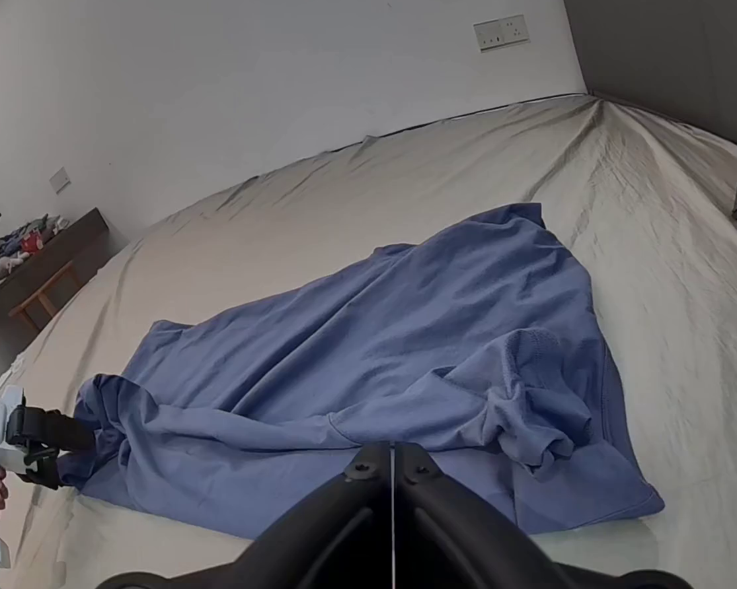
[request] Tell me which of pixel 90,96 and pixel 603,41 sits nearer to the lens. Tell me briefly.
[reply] Should be pixel 603,41.
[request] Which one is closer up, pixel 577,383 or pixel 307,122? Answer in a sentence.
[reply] Pretty sure it's pixel 577,383.
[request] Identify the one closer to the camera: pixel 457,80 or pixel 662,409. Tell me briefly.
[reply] Should be pixel 662,409.
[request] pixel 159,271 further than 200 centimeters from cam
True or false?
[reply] false
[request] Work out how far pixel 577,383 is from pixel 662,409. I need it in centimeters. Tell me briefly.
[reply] Roughly 6.7 centimeters in a straight line.
